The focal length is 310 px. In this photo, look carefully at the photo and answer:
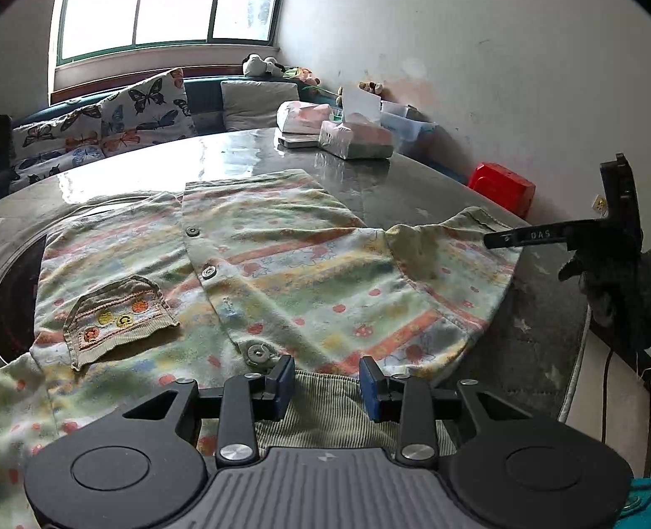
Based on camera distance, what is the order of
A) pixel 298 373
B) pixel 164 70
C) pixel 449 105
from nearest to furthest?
pixel 298 373, pixel 449 105, pixel 164 70

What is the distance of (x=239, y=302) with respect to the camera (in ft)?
0.663

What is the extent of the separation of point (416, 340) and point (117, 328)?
0.203 metres

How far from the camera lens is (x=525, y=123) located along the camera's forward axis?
4.330ft

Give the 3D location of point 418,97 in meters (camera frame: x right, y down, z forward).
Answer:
(0.597, -1.096, 1.757)

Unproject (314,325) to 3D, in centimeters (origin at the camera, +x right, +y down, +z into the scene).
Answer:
(-0.7, 4.0, 20.2)

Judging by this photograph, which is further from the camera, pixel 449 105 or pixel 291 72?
pixel 291 72

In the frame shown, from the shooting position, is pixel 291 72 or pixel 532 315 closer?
pixel 532 315

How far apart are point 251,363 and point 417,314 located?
123mm

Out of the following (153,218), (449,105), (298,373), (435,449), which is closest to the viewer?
(435,449)

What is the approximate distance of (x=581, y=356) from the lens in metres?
0.220

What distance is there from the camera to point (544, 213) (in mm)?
1401

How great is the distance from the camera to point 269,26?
2392mm

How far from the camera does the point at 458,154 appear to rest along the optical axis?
1701mm

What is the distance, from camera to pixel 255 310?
0.195 m

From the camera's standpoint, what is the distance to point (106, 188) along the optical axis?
0.344 meters

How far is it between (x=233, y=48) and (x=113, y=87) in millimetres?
1180

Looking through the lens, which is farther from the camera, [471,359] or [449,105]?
[449,105]

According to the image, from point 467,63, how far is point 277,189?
1.770 m

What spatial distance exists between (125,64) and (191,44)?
59.1 centimetres

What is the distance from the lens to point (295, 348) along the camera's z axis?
17.6cm

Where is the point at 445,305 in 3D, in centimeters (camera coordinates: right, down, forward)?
(9.7, 3.2, 23.8)

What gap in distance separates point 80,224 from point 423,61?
205.9 cm
